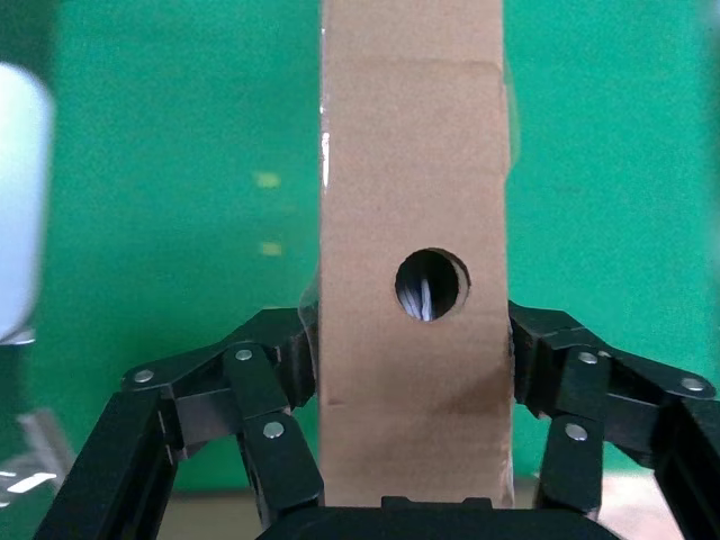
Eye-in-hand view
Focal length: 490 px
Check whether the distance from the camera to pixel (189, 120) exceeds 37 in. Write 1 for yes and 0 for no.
0
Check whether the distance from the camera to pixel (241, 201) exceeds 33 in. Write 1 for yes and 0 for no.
0
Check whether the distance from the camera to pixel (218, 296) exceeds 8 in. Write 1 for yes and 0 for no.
1
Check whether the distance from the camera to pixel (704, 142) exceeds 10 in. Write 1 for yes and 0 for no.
1
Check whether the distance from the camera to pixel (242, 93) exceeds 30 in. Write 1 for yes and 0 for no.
0
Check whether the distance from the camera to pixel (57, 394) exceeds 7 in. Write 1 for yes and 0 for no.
1
